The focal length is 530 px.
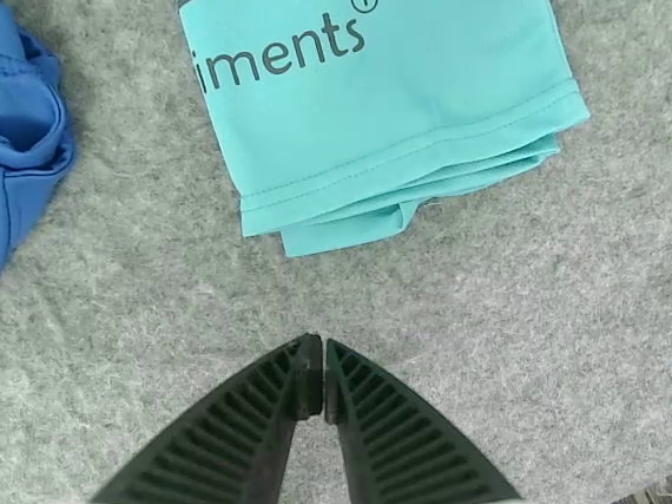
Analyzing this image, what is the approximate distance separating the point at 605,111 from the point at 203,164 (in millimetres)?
188

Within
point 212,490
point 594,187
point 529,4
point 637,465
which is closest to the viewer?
point 212,490

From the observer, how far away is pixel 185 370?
0.874 ft

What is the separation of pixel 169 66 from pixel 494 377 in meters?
0.214

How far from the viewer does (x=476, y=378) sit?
268 millimetres

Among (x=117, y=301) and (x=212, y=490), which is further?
(x=117, y=301)

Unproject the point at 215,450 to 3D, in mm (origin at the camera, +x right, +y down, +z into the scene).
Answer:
(-21, 34, 93)

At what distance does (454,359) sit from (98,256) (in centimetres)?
18.0

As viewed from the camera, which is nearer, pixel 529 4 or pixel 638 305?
pixel 529 4

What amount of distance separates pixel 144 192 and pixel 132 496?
19.3cm

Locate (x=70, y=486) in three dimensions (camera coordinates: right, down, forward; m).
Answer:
(-0.137, 0.121, 0.278)

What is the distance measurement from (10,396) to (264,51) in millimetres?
207

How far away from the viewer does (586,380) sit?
0.879 feet

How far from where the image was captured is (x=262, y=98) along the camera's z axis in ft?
0.737

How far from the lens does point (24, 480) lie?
277 mm

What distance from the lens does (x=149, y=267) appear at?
25.7 centimetres

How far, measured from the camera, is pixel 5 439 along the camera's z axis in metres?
0.273

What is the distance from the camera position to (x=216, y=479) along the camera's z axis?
3.36 inches

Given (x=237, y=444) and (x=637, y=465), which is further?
(x=637, y=465)

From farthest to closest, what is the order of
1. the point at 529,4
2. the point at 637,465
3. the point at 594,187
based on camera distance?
1. the point at 637,465
2. the point at 594,187
3. the point at 529,4

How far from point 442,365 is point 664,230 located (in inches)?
4.99

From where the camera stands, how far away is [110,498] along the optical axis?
0.259 feet

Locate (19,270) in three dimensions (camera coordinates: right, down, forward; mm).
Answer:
(-149, 9, 258)
